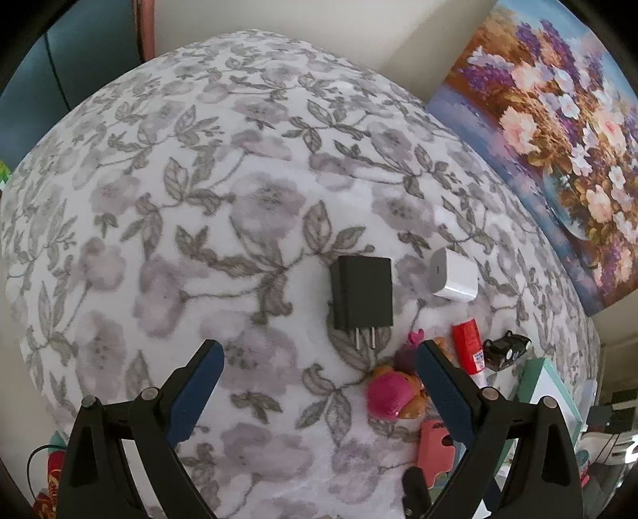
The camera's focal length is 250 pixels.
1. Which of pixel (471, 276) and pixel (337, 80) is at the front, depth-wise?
pixel (471, 276)
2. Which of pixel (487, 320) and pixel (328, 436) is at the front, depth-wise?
pixel (328, 436)
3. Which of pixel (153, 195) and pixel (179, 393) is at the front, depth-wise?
pixel (179, 393)
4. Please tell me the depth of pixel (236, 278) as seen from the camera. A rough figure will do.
18 cm
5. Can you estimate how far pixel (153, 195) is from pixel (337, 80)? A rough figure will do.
33 cm
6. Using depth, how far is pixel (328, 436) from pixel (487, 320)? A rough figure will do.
20 cm
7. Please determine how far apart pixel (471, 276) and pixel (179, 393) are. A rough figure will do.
23 cm
